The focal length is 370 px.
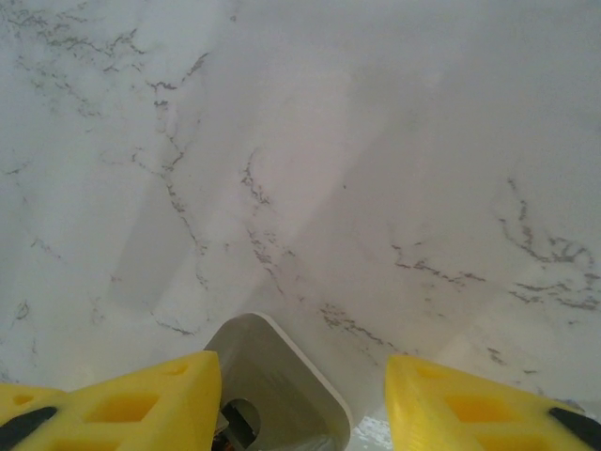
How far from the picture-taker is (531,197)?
0.292 ft

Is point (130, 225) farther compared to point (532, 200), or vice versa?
point (130, 225)

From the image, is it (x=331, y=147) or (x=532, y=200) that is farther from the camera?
(x=331, y=147)

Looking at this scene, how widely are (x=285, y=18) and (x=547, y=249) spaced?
0.330 feet

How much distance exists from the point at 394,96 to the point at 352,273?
52 mm

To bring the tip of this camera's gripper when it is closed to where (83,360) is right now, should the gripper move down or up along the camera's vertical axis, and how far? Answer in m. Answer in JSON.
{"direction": "down", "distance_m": 0.024}

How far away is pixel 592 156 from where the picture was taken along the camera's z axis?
8.3 centimetres

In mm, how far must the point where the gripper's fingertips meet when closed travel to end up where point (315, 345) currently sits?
22

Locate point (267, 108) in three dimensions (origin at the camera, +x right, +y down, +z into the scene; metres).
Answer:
(-0.011, -0.039, 0.121)

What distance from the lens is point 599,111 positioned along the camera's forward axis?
0.272ft

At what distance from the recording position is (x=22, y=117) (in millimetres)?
182

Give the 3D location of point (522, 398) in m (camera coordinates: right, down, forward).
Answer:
(0.041, 0.031, 0.067)

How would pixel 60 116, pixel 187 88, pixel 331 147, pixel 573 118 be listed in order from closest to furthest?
pixel 573 118, pixel 331 147, pixel 187 88, pixel 60 116

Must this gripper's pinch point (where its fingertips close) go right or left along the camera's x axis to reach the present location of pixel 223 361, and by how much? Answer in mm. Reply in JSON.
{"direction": "left", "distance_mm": 23}

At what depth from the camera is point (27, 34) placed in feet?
0.584

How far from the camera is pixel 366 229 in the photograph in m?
0.107

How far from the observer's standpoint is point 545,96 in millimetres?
87

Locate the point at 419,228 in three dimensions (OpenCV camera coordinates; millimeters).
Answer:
(32, 0, 101)

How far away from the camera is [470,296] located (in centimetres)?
9.5

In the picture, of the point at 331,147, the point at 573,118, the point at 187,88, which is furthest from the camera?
the point at 187,88

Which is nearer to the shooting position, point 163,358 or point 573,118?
point 573,118

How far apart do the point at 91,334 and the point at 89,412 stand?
0.378 ft

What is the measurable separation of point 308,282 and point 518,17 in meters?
0.089

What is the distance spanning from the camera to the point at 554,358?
0.287 ft

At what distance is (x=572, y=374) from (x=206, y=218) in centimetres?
11.5

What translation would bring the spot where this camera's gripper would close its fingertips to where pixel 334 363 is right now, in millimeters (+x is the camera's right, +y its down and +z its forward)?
(10, 5, 19)

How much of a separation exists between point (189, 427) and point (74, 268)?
12.7 cm
